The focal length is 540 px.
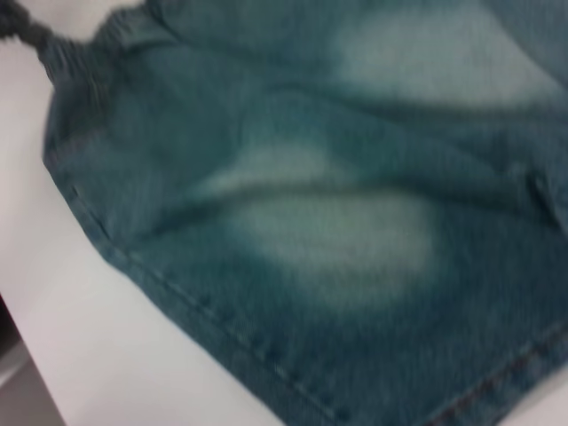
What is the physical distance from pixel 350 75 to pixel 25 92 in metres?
0.392

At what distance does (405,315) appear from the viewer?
0.950 feet

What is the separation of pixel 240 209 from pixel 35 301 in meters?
0.188

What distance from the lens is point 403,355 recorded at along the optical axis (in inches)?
11.02

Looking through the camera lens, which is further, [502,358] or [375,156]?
[375,156]

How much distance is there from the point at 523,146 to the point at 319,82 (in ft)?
0.521

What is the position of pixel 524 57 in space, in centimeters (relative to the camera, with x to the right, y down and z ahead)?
(14.5, -9.7, 33.5)

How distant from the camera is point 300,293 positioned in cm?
32.4

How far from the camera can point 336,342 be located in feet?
0.981

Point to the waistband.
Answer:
(61, 54)

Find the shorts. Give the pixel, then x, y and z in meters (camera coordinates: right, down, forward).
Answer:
[204,320], at (-0.055, 0.068, 0.345)

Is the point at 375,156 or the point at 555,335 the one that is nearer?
the point at 555,335

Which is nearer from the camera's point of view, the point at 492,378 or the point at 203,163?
the point at 492,378

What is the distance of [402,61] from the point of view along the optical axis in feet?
1.235

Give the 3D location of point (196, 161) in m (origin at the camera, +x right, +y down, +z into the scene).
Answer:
(-0.073, -0.041, 0.422)

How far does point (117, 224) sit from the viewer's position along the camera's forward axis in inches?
16.79

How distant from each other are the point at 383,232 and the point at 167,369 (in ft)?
0.530

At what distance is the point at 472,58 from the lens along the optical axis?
0.351m

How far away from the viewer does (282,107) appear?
16.06 inches
